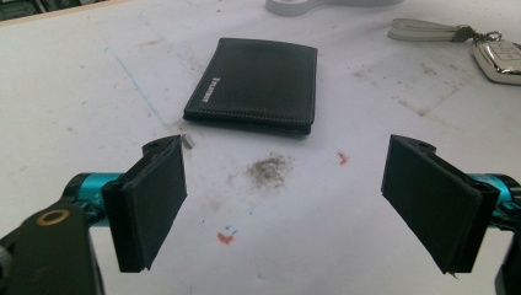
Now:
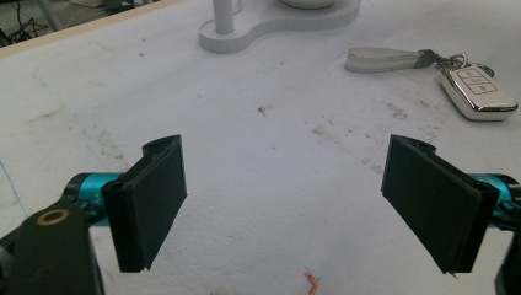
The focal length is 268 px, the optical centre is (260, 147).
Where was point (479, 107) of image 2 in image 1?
[503, 70]
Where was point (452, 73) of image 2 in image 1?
[485, 44]
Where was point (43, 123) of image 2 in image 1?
[149, 47]
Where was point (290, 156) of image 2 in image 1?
[334, 87]
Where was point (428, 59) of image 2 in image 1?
[465, 34]
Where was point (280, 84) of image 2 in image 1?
[331, 41]
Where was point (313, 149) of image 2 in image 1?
[353, 85]
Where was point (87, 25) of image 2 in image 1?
out of view
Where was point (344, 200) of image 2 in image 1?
[373, 118]
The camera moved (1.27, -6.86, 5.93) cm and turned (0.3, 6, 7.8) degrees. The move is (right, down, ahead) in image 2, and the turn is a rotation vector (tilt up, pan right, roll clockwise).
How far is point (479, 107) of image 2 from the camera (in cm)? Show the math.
In image 1: (503, 70)
Lens distortion: small
With the camera's turn undone = (503, 70) rotated by (-0.3, -6, -7.8) degrees = (445, 50)
Shift in y = 50 - 107 = -57 px
Pixels from centre = 50 - 147 = -97 px
Depth = (focal length × move down - pixels from centre × move ahead) / shift = (268 × (-6.86) - (-97) × 5.93) / (-57) = (-1838.48 - (-575.21)) / (-57) = -1263.27 / (-57) = 22.2 cm
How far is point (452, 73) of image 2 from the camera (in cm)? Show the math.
In image 1: (485, 44)
Lens distortion: small
With the camera's turn undone = (485, 44) rotated by (-0.3, -6, -7.8) degrees = (426, 28)
Shift in y = 28 - 73 = -45 px
Pixels from centre = 28 - 147 = -119 px
Depth = (focal length × move down - pixels from centre × move ahead) / shift = (268 × (-6.86) - (-119) × 5.93) / (-45) = (-1838.48 - (-705.67)) / (-45) = -1132.81 / (-45) = 25.2 cm
